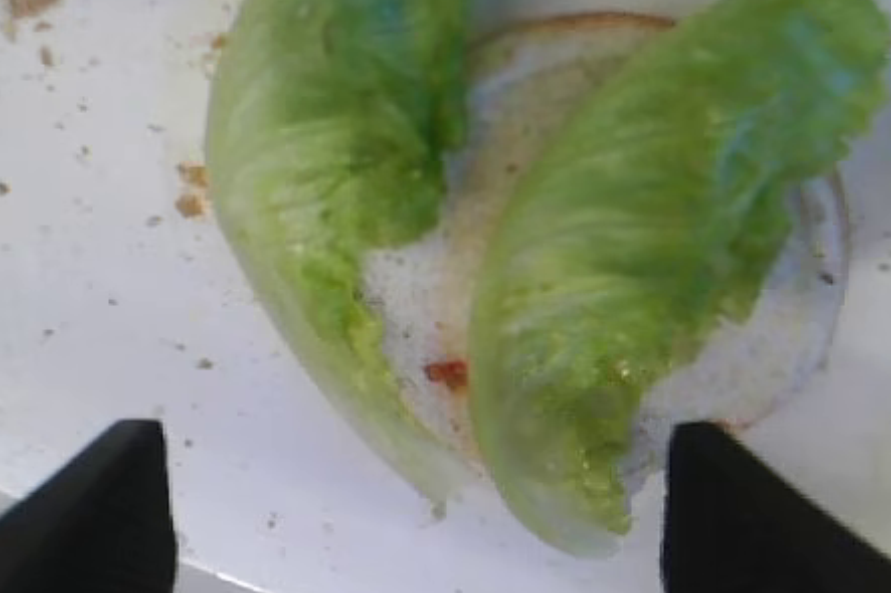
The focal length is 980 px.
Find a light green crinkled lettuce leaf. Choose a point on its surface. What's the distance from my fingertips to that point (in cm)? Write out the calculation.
Where the fingertips would meet: at (418, 498), depth ≈ 11.9 cm
Light green crinkled lettuce leaf: at (644, 232), depth ≈ 15.0 cm
Forward = object depth - fingertip depth = 15.0 - 11.9 = 3.1 cm
Right of the fingertips ≈ 3.4 cm
Down from the fingertips ≈ -3.2 cm
Straight-line distance = √(forward² + right² + down²) = √(3.1² + 3.4² + (-3.2)²) = 5.6 cm
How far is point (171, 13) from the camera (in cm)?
18.4
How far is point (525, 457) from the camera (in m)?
0.18
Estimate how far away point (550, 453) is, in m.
0.18
